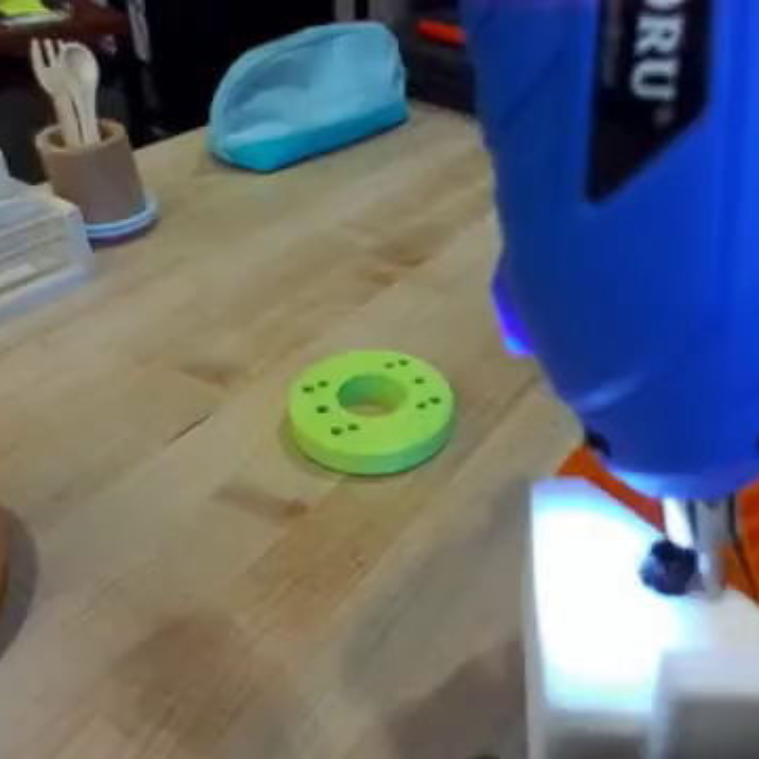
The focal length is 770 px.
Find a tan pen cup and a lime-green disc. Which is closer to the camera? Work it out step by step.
Tan pen cup: pixel (91, 171), depth ≈ 52.5 cm
Lime-green disc: pixel (370, 407), depth ≈ 43.2 cm
Comparison: 43.2 < 52.5
Closer: lime-green disc
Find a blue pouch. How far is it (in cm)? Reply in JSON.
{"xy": [310, 95], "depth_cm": 69.1}
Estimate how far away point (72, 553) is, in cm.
34.1
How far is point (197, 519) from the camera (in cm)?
36.3
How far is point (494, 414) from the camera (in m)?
0.442
